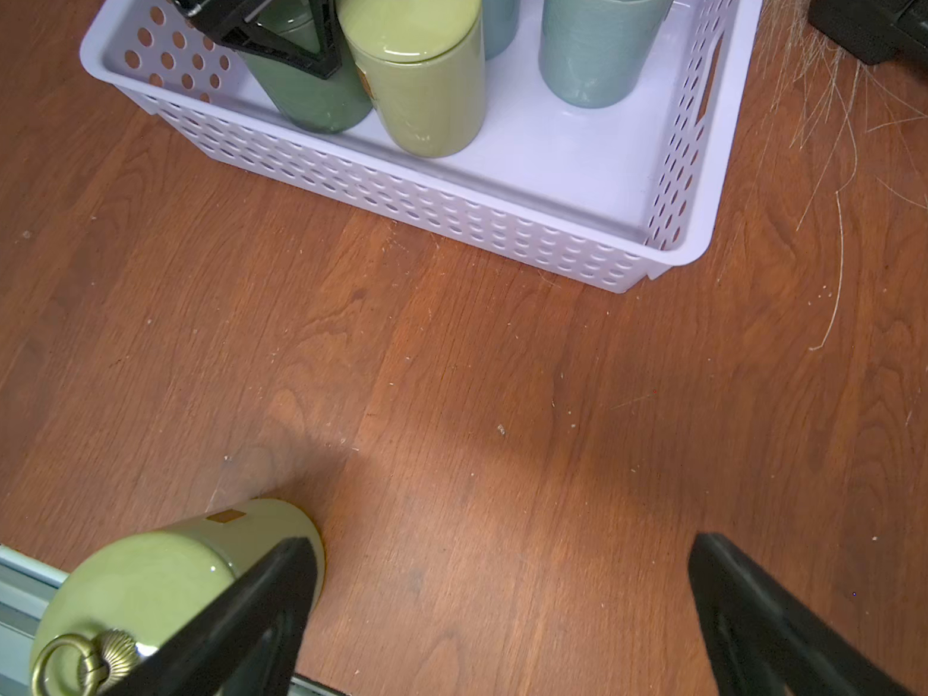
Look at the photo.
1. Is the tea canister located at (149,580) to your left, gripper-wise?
Yes
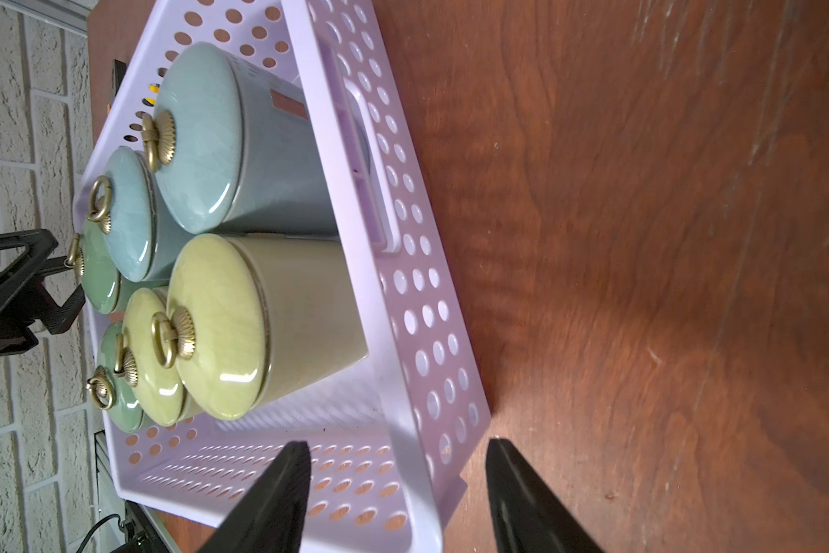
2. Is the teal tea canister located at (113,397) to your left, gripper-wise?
Yes
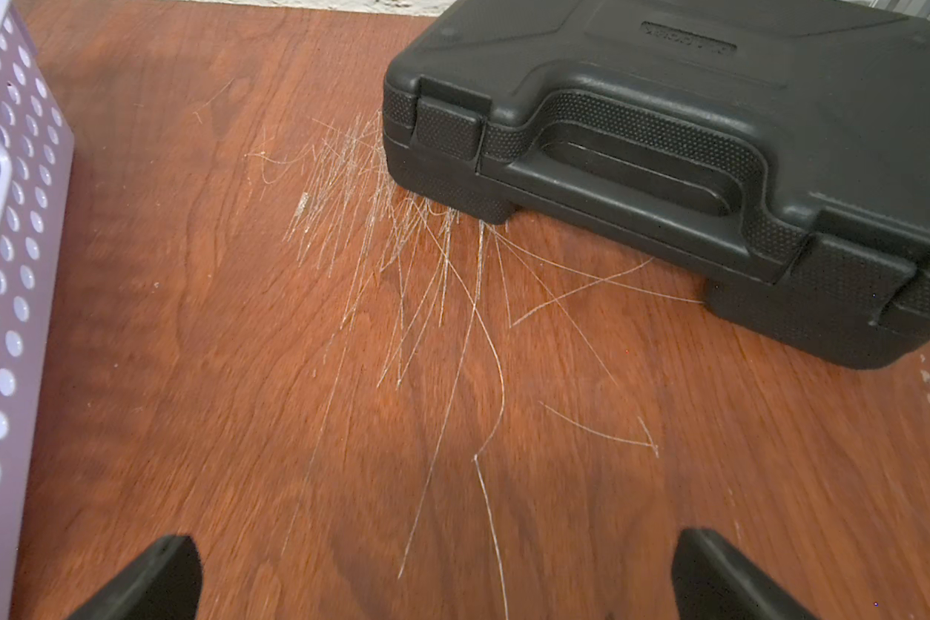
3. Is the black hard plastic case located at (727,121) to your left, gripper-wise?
No
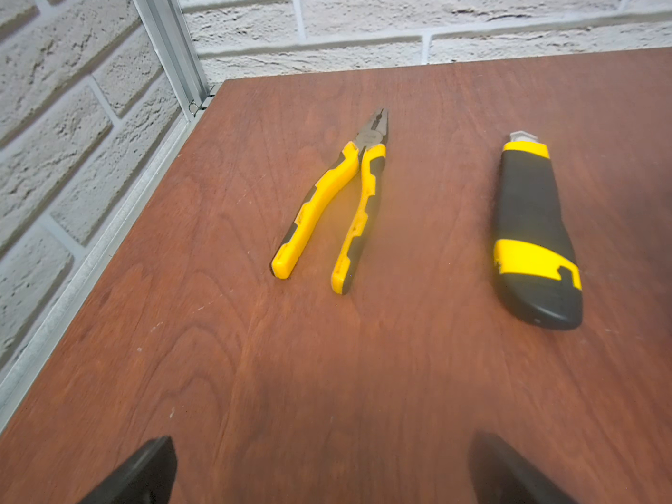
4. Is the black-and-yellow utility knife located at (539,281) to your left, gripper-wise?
No
